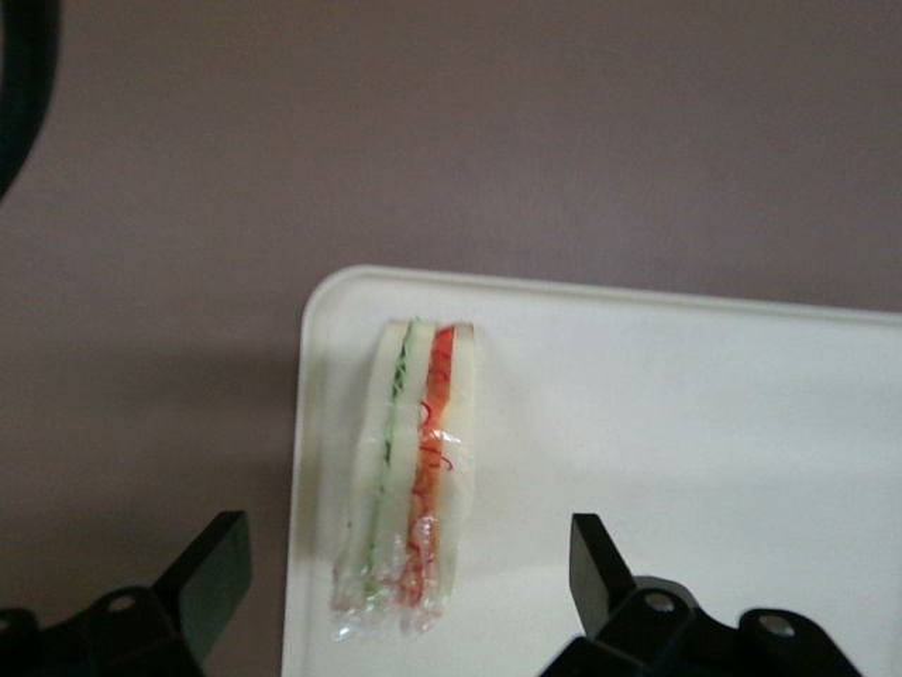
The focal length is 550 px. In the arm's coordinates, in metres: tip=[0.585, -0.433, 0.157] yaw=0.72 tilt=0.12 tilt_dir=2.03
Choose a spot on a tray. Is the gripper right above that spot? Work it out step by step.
Tray: at (677, 425)
Spot straight below the gripper: (421, 451)
Error right in the image ≈ 0.145 m
Error up in the image ≈ -0.002 m
Image right, in the arm's axes = (cos(yaw), sin(yaw)) = (cos(0.72), sin(0.72)) = (0.752, 0.659)
Image up, in the arm's axes = (-sin(yaw), cos(yaw)) = (-0.659, 0.752)
Move = error right * image right + error up * image up = 0.145 * (0.752, 0.659) + (-0.002) * (-0.659, 0.752) = (0.110, 0.094) m
New position = tip + move = (0.585, -0.433) + (0.110, 0.094) = (0.695, -0.339) m
Length of the move = sqrt(0.110^2 + 0.094^2) = 0.145 m
Lined up (within 0.02 m)? 0.145 >= 0.02, so no
